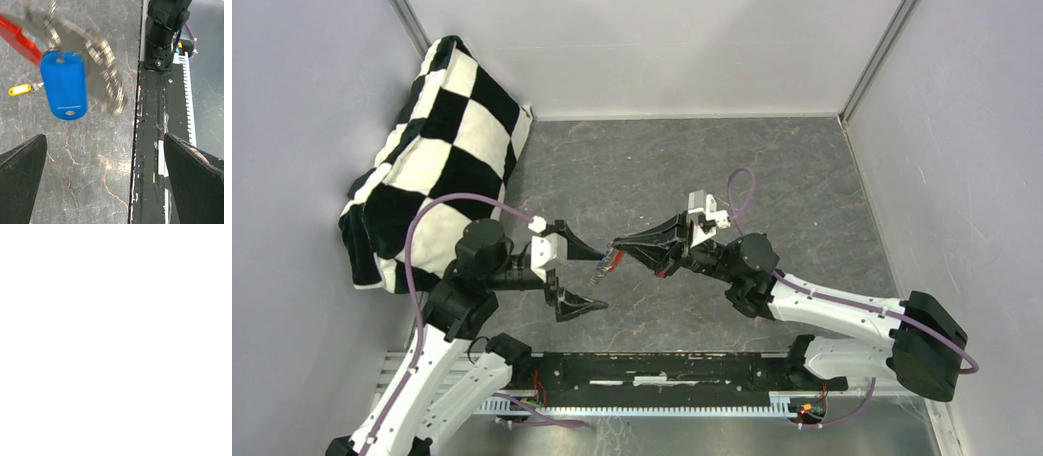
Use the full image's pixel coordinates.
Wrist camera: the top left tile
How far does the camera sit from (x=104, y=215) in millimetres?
343

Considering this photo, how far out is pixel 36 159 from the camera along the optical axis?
0.127 meters

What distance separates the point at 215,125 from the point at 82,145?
293 millimetres

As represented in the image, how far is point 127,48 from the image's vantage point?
0.537 m

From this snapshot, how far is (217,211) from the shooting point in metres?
0.079

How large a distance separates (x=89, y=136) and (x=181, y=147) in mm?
305

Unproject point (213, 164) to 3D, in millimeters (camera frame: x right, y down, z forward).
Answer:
(45, 24, 91)

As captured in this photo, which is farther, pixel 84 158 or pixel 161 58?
pixel 161 58

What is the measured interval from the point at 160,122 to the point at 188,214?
0.340 m

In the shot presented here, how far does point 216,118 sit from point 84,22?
0.427 m

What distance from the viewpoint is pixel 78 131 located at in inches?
16.18

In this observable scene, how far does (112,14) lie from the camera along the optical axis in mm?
598

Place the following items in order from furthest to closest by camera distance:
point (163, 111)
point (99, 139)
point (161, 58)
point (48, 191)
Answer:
point (161, 58) → point (163, 111) → point (99, 139) → point (48, 191)

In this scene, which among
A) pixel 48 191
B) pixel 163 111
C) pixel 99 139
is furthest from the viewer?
pixel 163 111

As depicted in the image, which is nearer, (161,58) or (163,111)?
(163,111)

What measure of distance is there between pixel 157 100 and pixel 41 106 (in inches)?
10.14

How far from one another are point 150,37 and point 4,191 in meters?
0.513

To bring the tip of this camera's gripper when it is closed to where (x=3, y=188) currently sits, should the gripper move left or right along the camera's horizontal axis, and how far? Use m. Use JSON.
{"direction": "left", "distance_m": 0.042}

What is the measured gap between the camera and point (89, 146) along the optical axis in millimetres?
397

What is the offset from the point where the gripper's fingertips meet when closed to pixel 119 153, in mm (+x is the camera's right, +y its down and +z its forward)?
(21, 62, 248)

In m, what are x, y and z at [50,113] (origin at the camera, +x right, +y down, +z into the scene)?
(-0.130, 0.003, 0.425)

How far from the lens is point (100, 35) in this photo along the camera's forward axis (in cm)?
55.1

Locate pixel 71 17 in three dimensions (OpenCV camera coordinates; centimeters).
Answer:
(-11.6, -26.9, 57.3)

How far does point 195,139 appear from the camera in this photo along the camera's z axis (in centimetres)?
42.7

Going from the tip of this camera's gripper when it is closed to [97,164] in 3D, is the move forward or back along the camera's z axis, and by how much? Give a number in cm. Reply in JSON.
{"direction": "forward", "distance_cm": 23.4}

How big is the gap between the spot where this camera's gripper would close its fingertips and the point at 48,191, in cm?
25.9

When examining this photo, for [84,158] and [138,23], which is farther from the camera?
[138,23]
